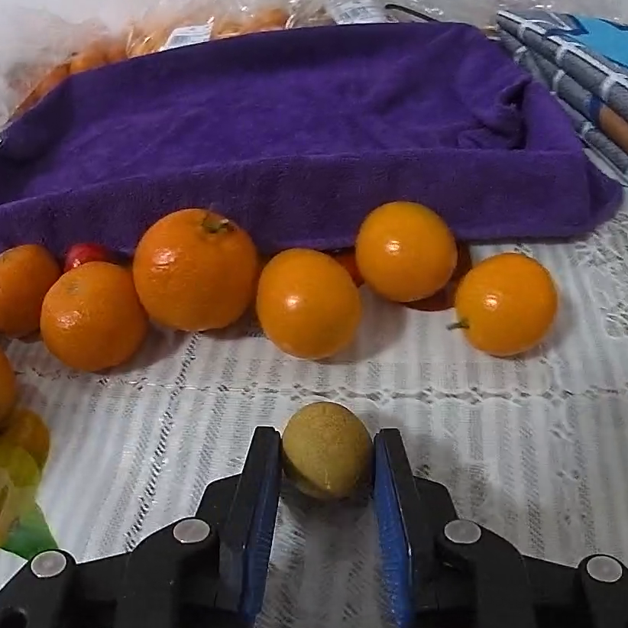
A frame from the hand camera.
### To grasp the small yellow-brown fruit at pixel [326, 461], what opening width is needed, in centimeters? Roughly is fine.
It's about 2 centimeters across.

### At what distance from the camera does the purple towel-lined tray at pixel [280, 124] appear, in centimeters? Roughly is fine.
It's 25 centimeters away.

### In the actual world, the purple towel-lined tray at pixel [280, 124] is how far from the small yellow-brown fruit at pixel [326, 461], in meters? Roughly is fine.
Best guess: 0.21 meters.

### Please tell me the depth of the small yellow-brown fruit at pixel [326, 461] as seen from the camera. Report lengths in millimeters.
The small yellow-brown fruit at pixel [326, 461] sits about 108 millimeters away.

